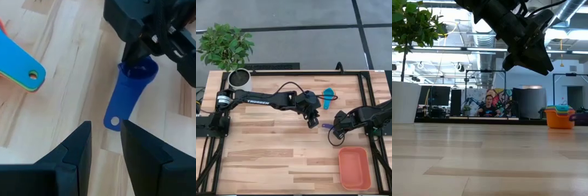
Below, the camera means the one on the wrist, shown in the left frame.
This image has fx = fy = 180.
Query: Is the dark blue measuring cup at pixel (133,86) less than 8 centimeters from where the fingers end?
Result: no
